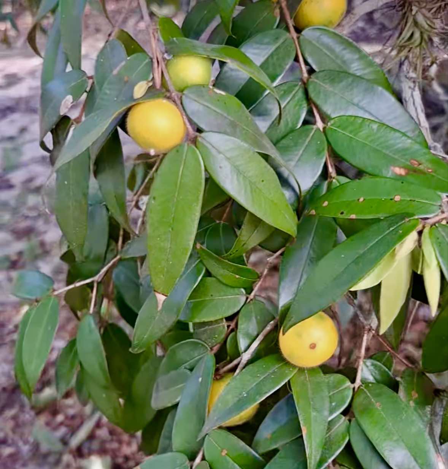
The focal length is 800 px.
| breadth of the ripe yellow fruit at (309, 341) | 3 centimeters |
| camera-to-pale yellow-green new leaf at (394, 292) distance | 40 centimeters |
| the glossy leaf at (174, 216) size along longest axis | 7 centimeters |
